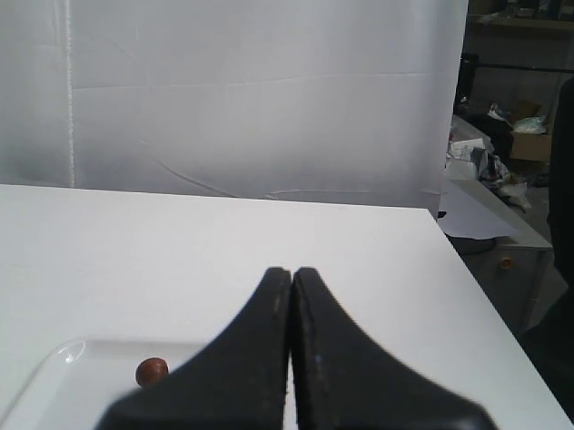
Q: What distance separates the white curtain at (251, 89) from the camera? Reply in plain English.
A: Roughly 74.3 centimetres from the viewpoint.
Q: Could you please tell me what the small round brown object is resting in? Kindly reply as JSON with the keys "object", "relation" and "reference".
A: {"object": "small round brown object", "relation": "in", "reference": "white tray"}
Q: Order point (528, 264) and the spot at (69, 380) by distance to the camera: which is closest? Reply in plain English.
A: I'd say the spot at (69, 380).
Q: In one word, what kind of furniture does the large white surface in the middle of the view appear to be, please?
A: Table
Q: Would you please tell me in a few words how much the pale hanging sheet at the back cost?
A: Can't tell from the photo.
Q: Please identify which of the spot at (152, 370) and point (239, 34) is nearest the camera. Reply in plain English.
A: That's the spot at (152, 370).
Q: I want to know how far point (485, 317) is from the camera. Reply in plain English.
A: Close to 48.0 centimetres.
